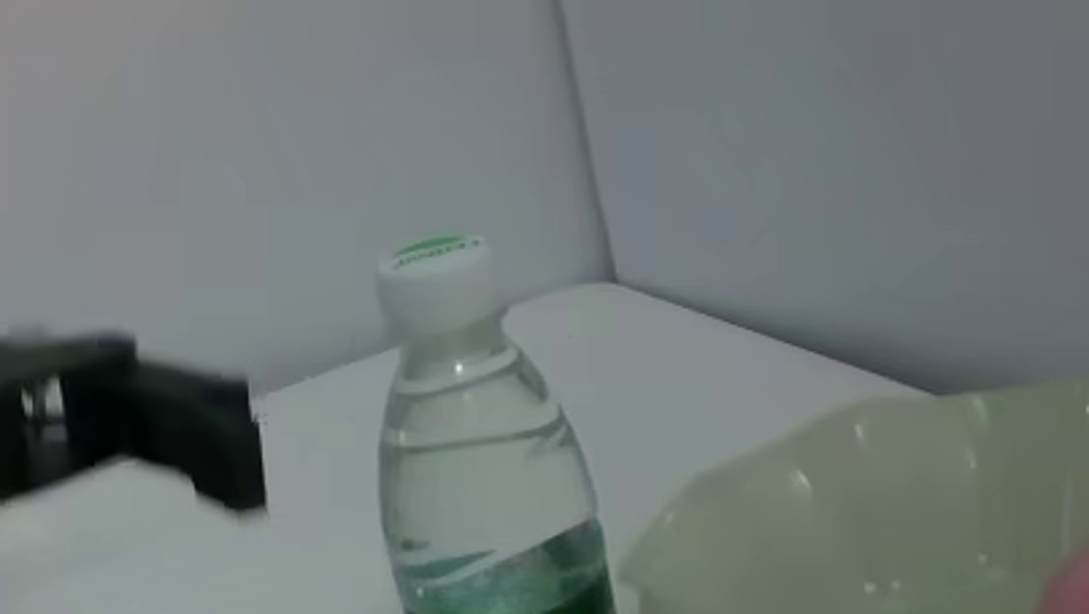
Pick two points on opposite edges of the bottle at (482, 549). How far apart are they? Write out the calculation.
Actual size ≈ 5.7 cm
Edges: (392, 569), (598, 525)
Size in the image = √((598 - 392)² + (569 - 525)²) = 211 px
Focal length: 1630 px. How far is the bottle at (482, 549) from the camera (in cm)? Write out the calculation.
Depth = focal length × actual size / size in the image = 1630 × 5.7 / 211 = 44.0 cm
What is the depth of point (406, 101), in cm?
88.4
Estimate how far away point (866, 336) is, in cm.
75.6
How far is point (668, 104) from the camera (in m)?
0.823
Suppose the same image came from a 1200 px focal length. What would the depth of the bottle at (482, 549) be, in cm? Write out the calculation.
Depth = focal length × actual size / size in the image = 1200 × 5.7 / 211 = 32.4 cm
